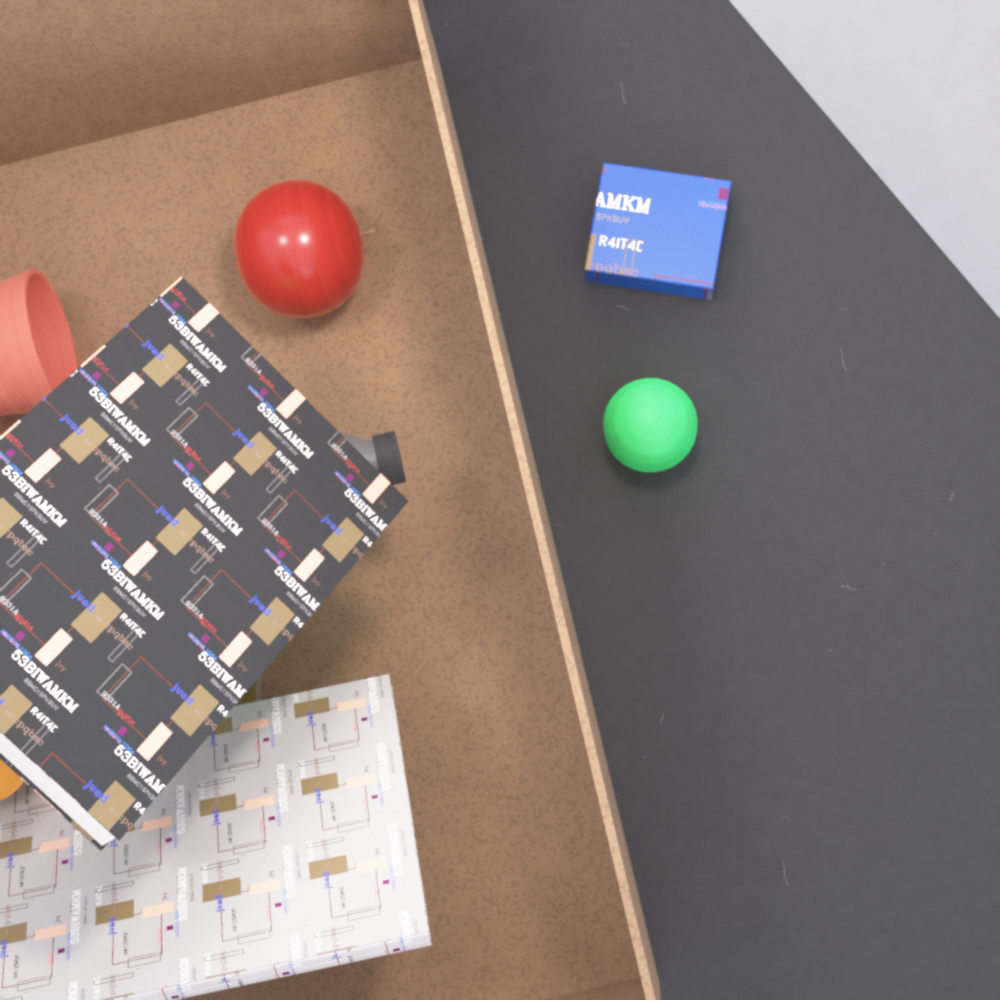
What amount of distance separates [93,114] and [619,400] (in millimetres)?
380

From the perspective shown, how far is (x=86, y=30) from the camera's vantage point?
958mm

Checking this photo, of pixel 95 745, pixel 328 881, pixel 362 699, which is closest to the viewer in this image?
pixel 95 745

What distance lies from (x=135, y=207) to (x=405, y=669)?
349 mm

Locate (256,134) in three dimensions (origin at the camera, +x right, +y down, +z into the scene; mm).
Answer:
(-158, -237, 1097)

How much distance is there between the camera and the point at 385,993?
1008 millimetres

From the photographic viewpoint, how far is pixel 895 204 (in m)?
1.06

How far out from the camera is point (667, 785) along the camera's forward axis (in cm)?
101.6

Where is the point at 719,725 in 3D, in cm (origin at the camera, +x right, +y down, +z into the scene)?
(13.2, 13.6, 101.9)

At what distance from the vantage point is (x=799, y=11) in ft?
6.59

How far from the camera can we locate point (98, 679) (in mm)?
787

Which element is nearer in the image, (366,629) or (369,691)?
(369,691)

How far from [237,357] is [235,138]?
0.863 ft

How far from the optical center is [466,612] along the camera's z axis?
1.04 metres

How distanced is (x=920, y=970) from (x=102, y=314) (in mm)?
646

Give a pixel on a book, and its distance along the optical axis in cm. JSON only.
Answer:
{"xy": [161, 554], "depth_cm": 82.7}

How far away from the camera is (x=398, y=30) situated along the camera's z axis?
1.05 metres
